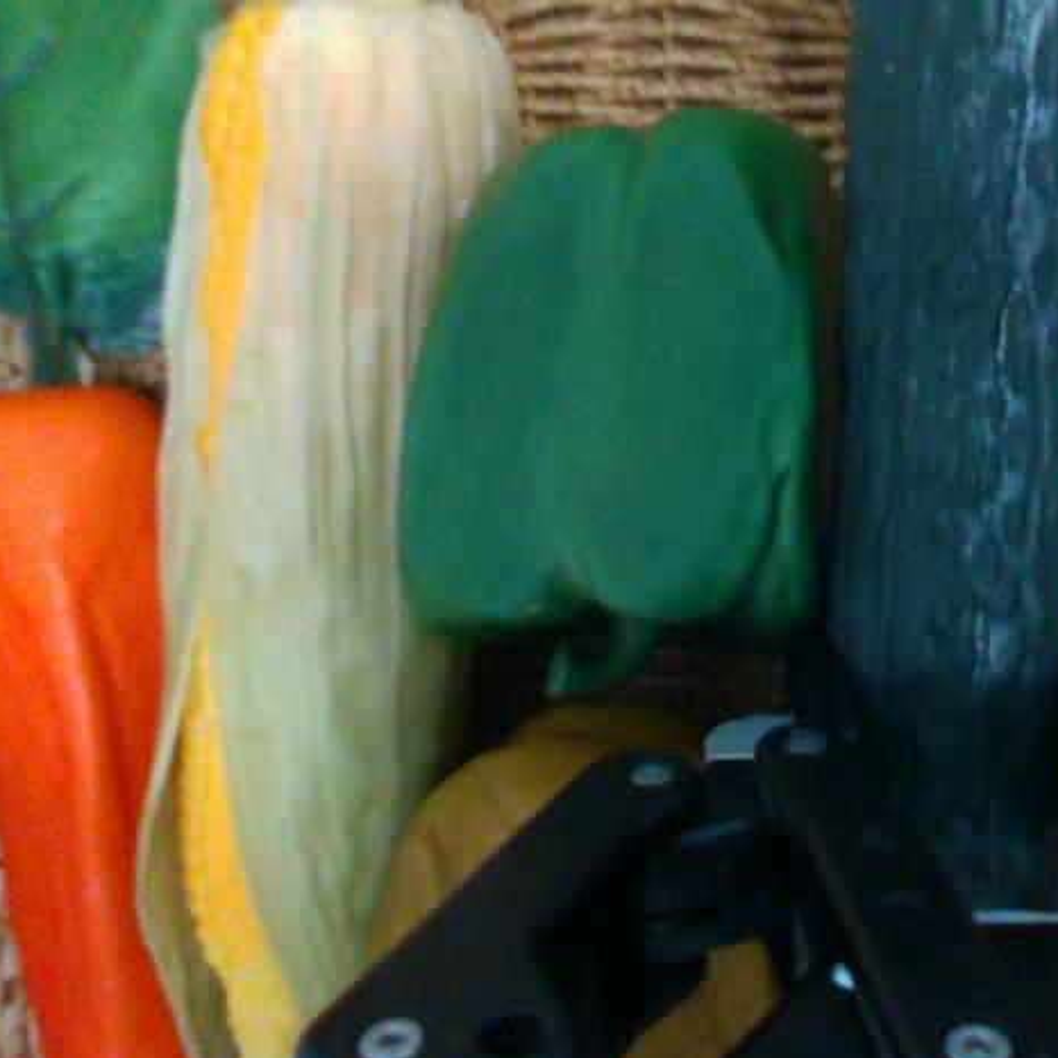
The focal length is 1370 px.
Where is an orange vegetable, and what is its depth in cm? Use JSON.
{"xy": [73, 750], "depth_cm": 21.3}
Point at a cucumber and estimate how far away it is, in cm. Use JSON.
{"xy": [979, 452], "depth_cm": 16.3}
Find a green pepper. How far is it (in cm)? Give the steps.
Pixel: (618, 434)
Edge pixels: (600, 691), (630, 131)
Apparent span = √((630 − 600)² + (691 − 131)²) = 561 px
Actual span ≈ 7.9 cm
Distance from the camera = focal length × actual span ÷ apparent span = 1370 × 7.9 ÷ 561 = 19.3 cm
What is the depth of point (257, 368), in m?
0.200
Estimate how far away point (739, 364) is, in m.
0.174
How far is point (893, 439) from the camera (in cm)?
16.8
